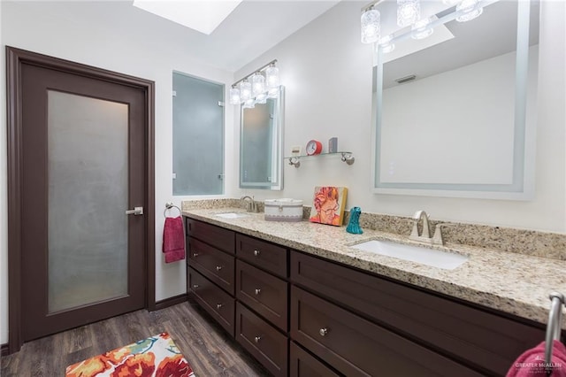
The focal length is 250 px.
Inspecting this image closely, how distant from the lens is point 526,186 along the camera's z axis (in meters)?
1.04

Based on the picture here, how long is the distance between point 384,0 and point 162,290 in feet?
9.45

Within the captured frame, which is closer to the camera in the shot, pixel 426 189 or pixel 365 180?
pixel 426 189

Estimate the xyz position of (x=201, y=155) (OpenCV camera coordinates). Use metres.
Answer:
(-0.87, -0.35, 2.68)

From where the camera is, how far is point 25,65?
1.82 meters

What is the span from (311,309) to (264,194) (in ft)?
4.58

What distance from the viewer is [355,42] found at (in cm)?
166

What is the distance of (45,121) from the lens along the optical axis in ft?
6.24

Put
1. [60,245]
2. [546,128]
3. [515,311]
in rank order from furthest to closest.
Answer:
1. [60,245]
2. [546,128]
3. [515,311]

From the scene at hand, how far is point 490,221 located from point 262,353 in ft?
4.55

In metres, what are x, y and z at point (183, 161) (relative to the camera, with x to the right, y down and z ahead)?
(-1.02, -0.28, 2.56)

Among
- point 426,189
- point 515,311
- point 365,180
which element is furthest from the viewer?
point 365,180

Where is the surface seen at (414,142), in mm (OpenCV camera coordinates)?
(735, -255, 1404)

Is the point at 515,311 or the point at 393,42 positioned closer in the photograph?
the point at 515,311

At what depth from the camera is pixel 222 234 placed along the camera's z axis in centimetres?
183

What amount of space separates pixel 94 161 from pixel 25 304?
116 cm

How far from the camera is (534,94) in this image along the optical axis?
103 cm

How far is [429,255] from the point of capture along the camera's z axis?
1.19m

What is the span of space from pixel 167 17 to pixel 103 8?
43cm

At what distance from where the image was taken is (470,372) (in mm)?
708

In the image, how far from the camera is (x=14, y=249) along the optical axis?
1744 mm

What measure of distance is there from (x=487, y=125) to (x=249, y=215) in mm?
1766

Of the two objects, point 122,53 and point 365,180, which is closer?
point 365,180
